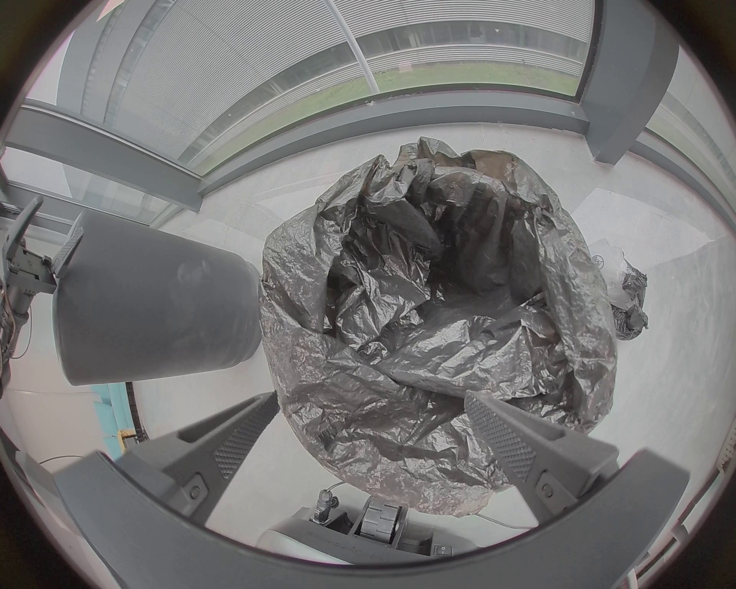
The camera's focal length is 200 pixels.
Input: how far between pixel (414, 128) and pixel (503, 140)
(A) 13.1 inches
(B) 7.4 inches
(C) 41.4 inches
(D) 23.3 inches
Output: (B) 7.4 inches
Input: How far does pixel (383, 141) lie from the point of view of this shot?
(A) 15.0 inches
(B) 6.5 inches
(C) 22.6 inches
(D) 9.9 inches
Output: (A) 15.0 inches
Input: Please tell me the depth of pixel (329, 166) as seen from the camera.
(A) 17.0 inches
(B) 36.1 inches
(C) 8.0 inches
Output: (A) 17.0 inches
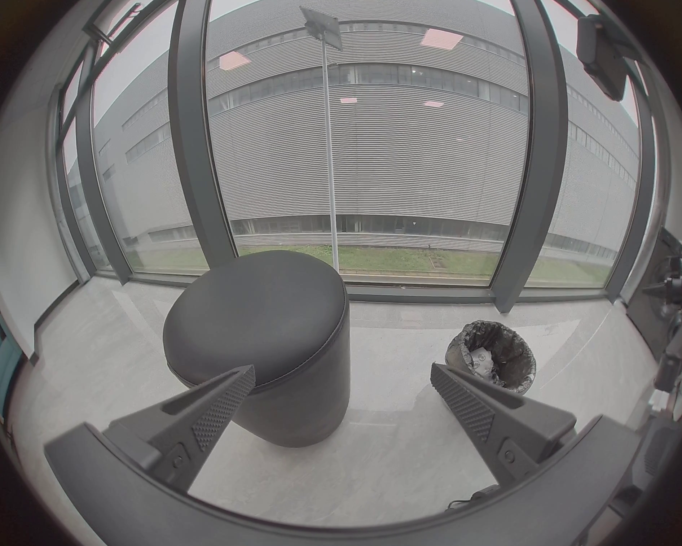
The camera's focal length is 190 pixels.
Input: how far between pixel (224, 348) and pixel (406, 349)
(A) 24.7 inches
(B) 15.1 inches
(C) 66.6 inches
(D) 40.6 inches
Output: (A) 24.7 inches
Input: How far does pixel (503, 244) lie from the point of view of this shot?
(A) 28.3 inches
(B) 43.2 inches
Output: (A) 28.3 inches
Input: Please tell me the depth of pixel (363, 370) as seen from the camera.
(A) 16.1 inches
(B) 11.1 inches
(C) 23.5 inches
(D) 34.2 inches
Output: (C) 23.5 inches
